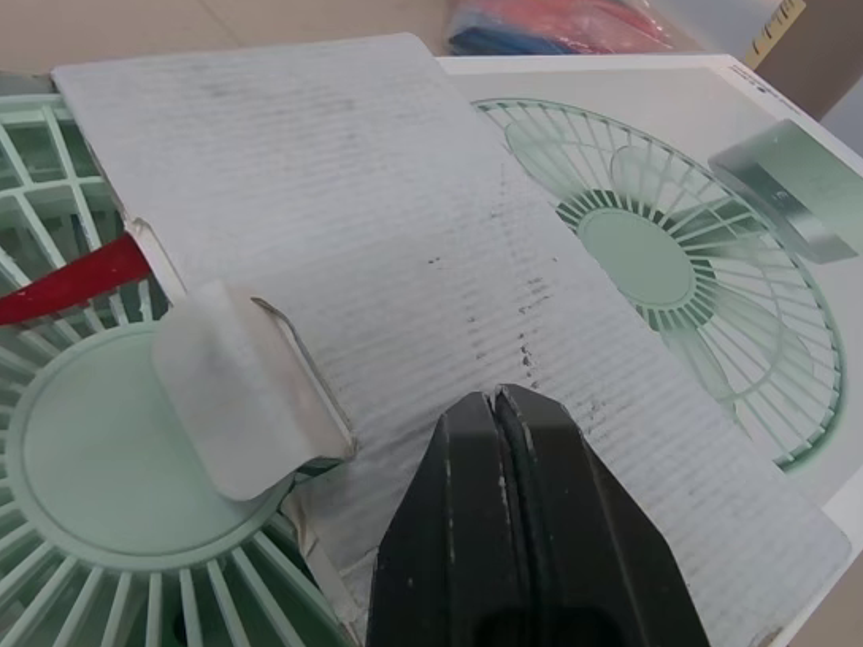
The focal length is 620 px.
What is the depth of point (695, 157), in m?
0.179
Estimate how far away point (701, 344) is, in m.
0.141
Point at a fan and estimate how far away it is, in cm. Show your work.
Location: (697, 259)
Edges: (570, 106), (834, 425)
Size in pixels = sqrt((834 - 570)**2 + (425 - 106)**2) = 414 px
True size ~ 10.7 cm
Depth = focal length * true size / size in pixels = 620 * 10.7 / 414 = 16.0 cm
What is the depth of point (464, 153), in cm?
14.0
